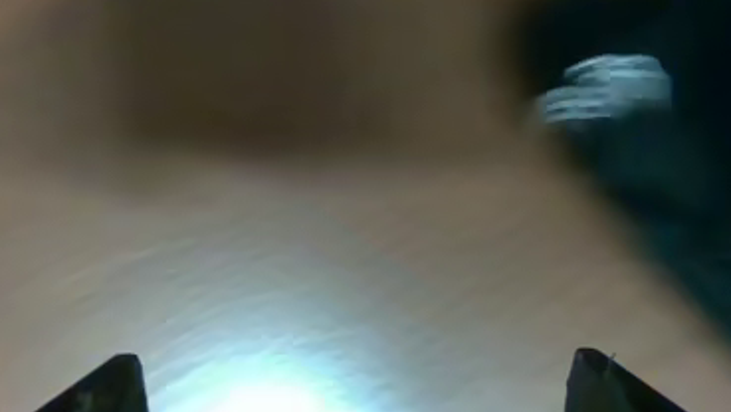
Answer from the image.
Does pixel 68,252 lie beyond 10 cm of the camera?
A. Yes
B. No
A.

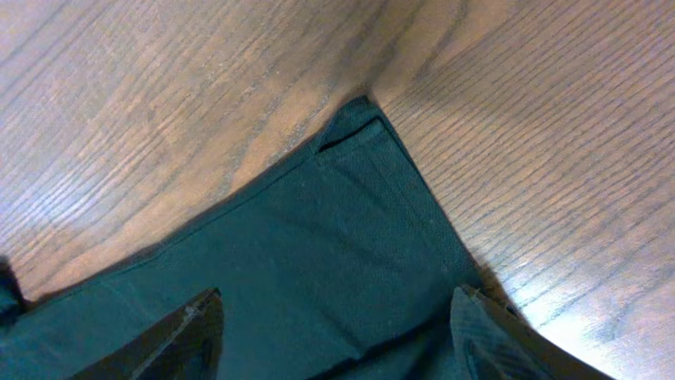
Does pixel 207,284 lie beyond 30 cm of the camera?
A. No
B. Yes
A.

